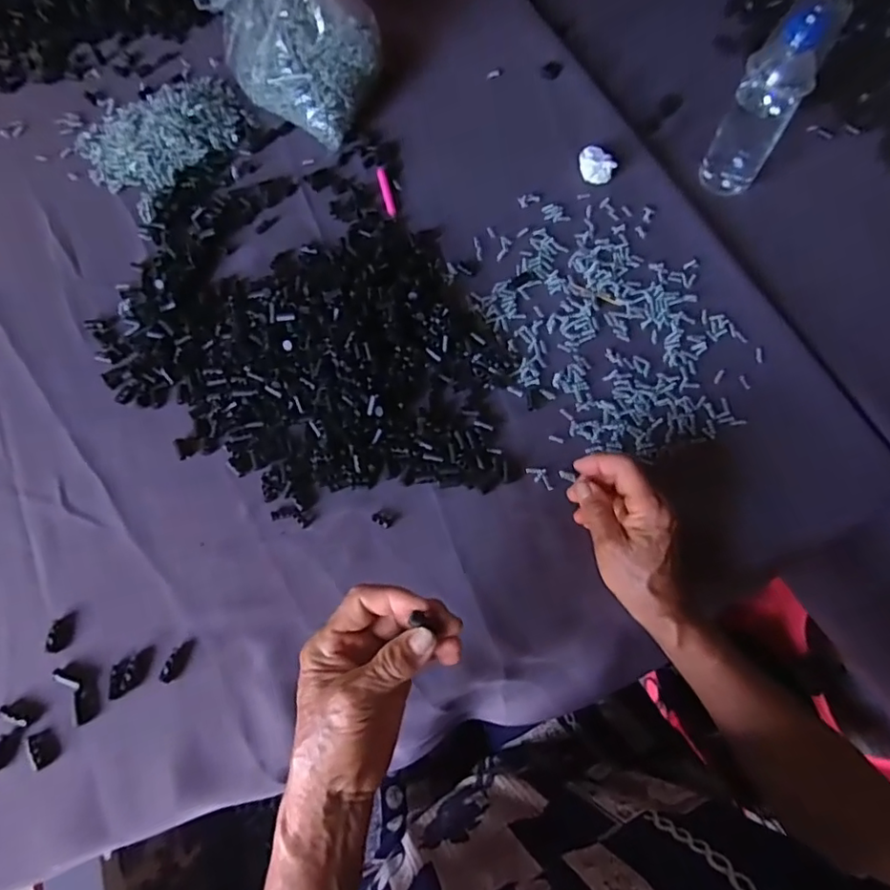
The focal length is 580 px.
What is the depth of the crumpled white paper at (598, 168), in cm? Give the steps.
Endpoints: (598, 146), (598, 185)
Physical size ≈ 4.3 cm
Size in pixels = 185 - 146 = 39 px
Distance from the camera = focal length · physical size / size in pixels = 580 · 4.3 / 39 = 63.9 cm
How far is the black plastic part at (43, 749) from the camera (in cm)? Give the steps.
Endpoints: (35, 732), (47, 766)
Physical size ≈ 2.6 cm
Size in pixels = √((47 - 35)² + (766 - 732)²) = 36 px
Distance from the camera = focal length · physical size / size in pixels = 580 · 2.6 / 36 = 41.9 cm
